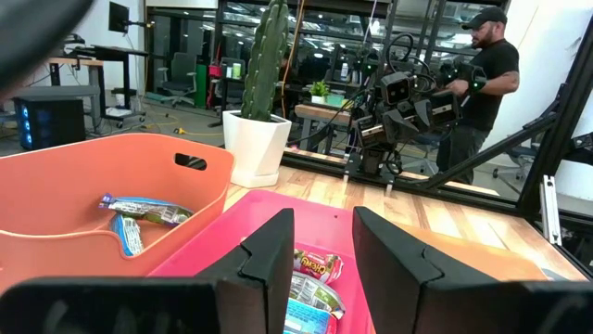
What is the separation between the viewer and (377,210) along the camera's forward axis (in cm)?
65.7

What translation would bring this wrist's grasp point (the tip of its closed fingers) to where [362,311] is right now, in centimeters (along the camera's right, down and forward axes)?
(6.2, 14.0, 22.5)

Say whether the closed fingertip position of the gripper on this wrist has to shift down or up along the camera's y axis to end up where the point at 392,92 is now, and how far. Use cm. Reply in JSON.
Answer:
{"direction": "up", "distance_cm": 17.3}

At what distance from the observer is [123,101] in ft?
13.219

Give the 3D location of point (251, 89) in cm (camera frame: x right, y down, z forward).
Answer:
(-9.8, -16.5, 62.1)

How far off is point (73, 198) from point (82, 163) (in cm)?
4.7

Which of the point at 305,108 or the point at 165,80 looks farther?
the point at 165,80

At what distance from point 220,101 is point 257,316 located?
4934 millimetres

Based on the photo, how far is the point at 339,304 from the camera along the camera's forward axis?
0.321 meters

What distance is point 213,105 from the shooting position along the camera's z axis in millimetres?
4742

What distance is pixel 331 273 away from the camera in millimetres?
380

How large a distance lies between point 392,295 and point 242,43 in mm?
4971

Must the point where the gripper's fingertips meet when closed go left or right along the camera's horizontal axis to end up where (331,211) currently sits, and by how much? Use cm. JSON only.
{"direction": "right", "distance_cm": 3.9}

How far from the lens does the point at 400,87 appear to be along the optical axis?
1.945 ft

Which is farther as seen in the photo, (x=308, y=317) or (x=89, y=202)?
(x=89, y=202)

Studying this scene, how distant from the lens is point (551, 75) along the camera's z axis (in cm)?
353.3

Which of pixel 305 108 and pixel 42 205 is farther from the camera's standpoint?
pixel 305 108

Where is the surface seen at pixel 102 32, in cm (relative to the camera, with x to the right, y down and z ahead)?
(-259.1, -180.1, 391.6)

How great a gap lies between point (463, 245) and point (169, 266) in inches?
14.82

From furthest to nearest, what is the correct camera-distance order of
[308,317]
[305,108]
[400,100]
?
[305,108] > [400,100] > [308,317]

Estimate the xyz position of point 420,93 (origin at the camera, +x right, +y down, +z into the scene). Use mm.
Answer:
(237, -149, 582)

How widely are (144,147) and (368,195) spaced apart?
1.648ft

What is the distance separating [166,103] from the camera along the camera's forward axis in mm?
4916

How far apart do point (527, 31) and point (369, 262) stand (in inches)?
185.97

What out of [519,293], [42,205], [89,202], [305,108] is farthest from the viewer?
[305,108]

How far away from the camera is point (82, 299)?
35mm

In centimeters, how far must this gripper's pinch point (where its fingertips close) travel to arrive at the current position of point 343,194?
62.0
